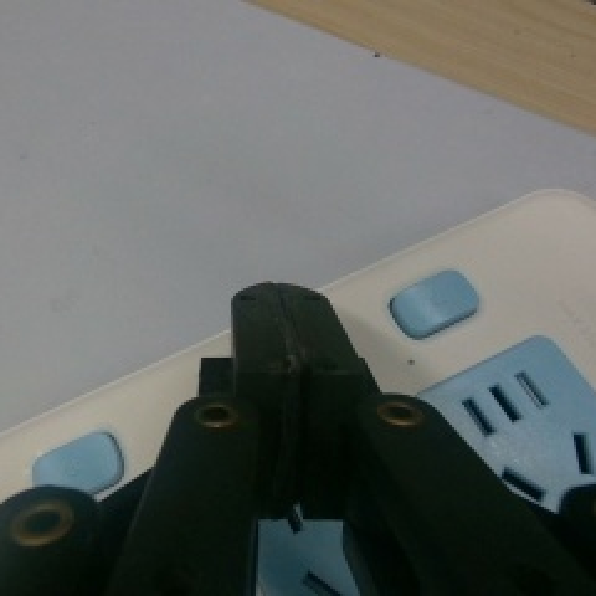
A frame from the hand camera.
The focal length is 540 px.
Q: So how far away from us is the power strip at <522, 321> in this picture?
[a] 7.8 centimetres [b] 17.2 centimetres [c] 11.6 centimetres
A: c
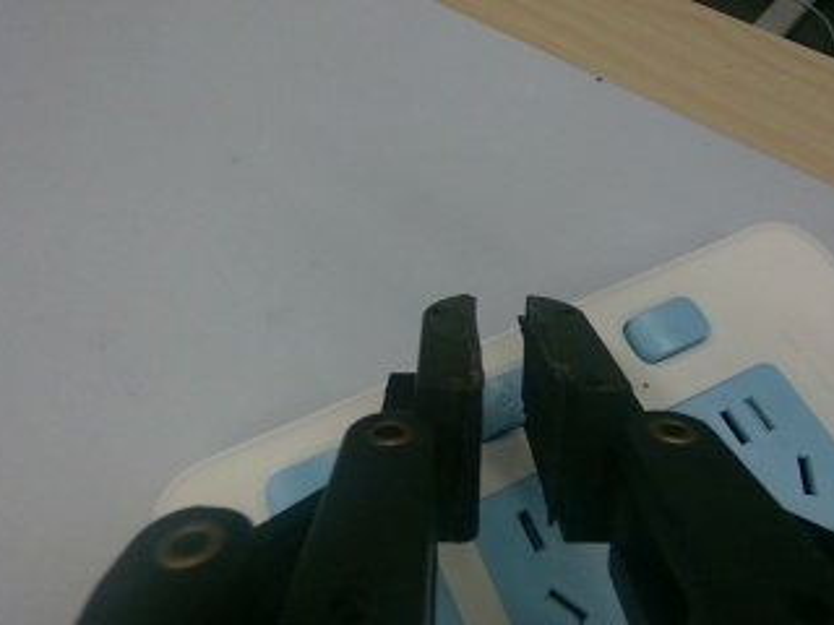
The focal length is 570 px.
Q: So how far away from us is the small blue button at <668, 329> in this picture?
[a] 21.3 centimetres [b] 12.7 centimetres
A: b
